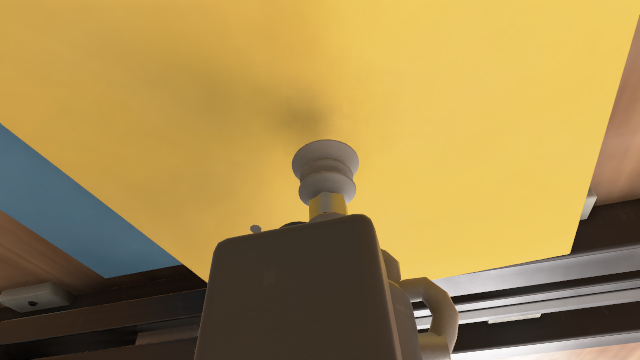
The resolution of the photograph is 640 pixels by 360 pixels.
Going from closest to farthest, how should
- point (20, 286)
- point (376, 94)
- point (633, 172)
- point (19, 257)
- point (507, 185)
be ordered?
point (376, 94), point (507, 185), point (633, 172), point (19, 257), point (20, 286)

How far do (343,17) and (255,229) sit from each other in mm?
83

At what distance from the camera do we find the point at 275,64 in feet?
0.436

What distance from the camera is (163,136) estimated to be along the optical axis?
156 mm

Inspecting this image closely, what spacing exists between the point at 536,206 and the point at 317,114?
13.8 cm

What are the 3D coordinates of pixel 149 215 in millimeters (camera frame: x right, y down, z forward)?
(-91, 19, 195)

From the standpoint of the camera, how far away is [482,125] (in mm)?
158

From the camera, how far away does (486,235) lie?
0.222 metres

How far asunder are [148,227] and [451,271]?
19.8 cm

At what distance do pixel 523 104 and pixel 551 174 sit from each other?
5.4cm

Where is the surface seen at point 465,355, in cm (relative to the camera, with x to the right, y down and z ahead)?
(17.1, 20.6, 42.9)

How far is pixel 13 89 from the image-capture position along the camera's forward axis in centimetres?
13.6

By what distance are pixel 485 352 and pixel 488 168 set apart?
13.33 inches

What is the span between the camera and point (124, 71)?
13.3cm

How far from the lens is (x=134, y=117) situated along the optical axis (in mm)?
148

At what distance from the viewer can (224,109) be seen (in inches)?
5.77

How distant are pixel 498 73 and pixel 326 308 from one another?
122 millimetres

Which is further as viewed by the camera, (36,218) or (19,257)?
(19,257)

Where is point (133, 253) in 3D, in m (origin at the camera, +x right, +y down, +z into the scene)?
(-0.137, 0.054, 0.268)

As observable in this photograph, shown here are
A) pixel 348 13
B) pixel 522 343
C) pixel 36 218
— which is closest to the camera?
pixel 348 13

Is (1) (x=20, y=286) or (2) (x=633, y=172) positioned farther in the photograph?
(1) (x=20, y=286)

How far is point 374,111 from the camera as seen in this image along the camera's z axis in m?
0.150
